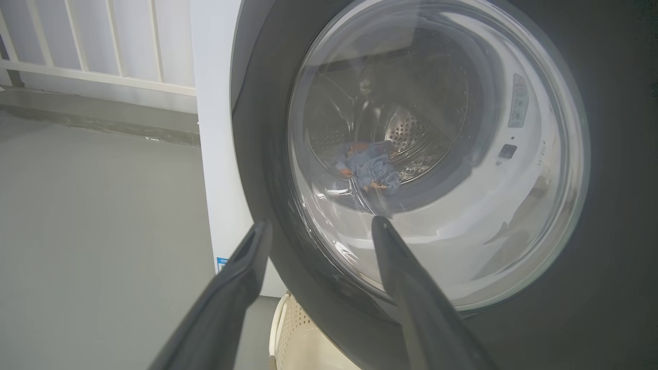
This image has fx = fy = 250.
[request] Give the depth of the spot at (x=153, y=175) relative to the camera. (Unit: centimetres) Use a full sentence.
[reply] From the viewpoint of this photo, the spot at (x=153, y=175) is 90.3 centimetres away.
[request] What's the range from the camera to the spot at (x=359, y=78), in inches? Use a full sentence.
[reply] Looking through the camera, the spot at (x=359, y=78) is about 14.3 inches away.
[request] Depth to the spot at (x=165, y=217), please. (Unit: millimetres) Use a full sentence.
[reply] Along the camera's viewing axis, the spot at (x=165, y=217) is 745 millimetres out.
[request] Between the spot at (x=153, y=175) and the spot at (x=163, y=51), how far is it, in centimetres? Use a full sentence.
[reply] The spot at (x=163, y=51) and the spot at (x=153, y=175) are 47.3 centimetres apart.
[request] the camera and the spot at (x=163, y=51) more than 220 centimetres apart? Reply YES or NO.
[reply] NO
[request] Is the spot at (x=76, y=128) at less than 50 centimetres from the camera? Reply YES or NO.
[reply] NO
